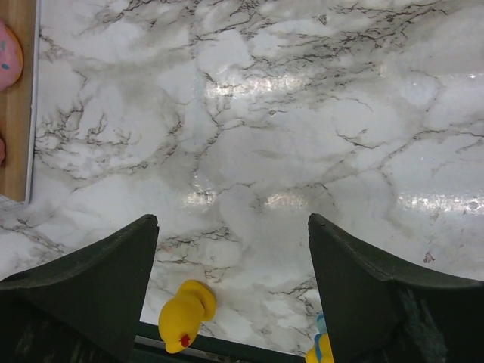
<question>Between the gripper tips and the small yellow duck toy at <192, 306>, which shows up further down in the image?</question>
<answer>the small yellow duck toy at <192, 306></answer>
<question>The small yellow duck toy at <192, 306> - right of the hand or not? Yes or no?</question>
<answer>no</answer>
